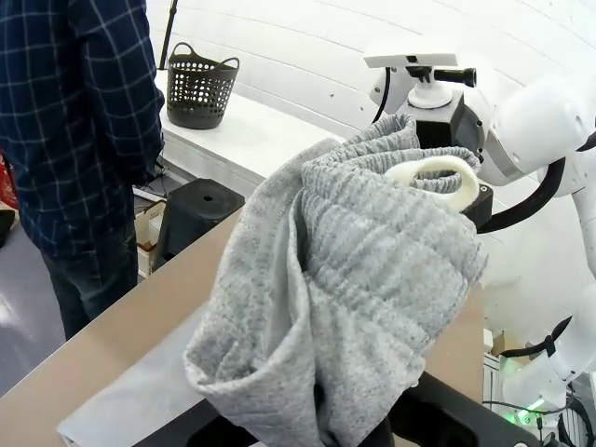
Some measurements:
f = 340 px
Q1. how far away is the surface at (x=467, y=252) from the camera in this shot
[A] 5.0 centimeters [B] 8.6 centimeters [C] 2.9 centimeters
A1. [B] 8.6 centimeters

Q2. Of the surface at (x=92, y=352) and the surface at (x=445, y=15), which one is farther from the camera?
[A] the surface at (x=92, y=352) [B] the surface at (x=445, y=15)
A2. [B] the surface at (x=445, y=15)

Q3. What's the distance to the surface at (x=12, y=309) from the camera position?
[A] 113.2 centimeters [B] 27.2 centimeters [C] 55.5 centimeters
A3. [A] 113.2 centimeters

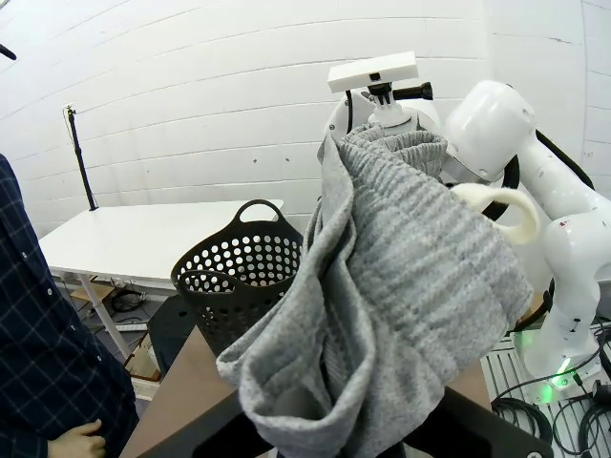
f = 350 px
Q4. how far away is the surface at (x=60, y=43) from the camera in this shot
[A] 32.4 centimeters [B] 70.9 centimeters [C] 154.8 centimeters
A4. [C] 154.8 centimeters

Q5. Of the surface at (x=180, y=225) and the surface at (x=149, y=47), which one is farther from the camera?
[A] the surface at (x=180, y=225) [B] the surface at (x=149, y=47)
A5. [B] the surface at (x=149, y=47)

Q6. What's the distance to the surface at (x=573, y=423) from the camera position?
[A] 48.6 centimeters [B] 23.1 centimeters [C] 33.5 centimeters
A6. [A] 48.6 centimeters

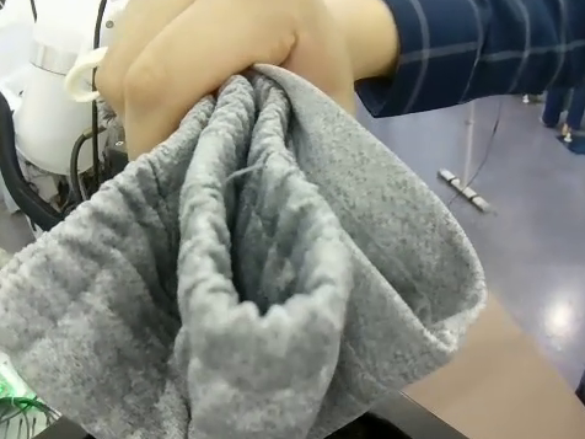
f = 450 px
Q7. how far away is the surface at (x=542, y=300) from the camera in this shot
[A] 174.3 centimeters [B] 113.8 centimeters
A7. [A] 174.3 centimeters

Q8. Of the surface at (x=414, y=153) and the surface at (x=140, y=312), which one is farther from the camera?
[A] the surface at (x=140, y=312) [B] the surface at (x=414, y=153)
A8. [B] the surface at (x=414, y=153)

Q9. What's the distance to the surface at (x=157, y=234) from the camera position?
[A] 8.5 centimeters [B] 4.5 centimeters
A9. [A] 8.5 centimeters

